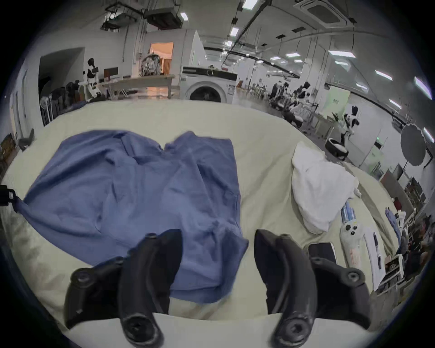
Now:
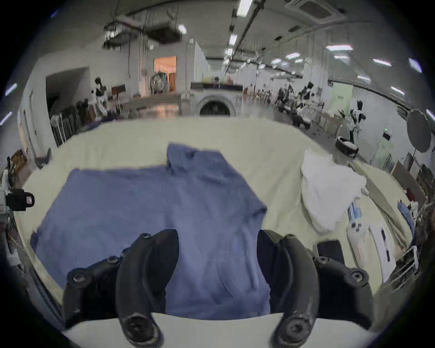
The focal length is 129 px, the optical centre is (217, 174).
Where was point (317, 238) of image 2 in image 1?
[308, 239]
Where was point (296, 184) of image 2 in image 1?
[287, 176]
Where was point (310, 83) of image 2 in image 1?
[306, 83]
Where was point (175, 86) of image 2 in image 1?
[169, 72]
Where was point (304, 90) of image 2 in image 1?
[300, 90]
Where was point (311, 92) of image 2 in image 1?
[306, 92]
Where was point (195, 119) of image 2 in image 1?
[183, 103]
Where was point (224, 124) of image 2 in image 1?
[213, 109]
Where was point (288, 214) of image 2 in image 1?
[277, 209]
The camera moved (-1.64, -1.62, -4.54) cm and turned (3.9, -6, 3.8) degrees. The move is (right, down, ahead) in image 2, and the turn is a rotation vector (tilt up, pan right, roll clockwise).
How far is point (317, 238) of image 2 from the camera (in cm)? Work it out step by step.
Same point in image 1: (308, 239)
Lens distortion: too large to triangulate
Estimated depth ≈ 20.3 cm
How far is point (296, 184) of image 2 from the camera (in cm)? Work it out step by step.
Same point in image 1: (287, 176)
Lens distortion: too large to triangulate
Estimated depth ≈ 33.8 cm
